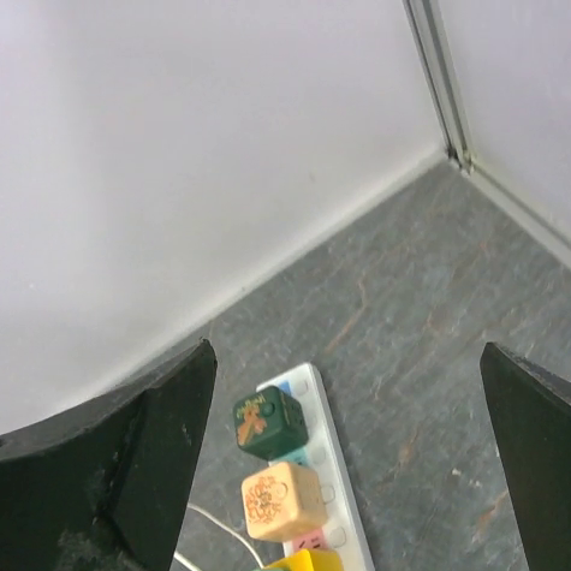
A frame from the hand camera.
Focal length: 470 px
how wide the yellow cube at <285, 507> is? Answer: To fit around the yellow cube at <285, 507>, the fingers should spread 7.4 centimeters.
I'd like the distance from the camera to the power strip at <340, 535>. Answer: The depth at the power strip at <340, 535> is 44.8 centimeters.
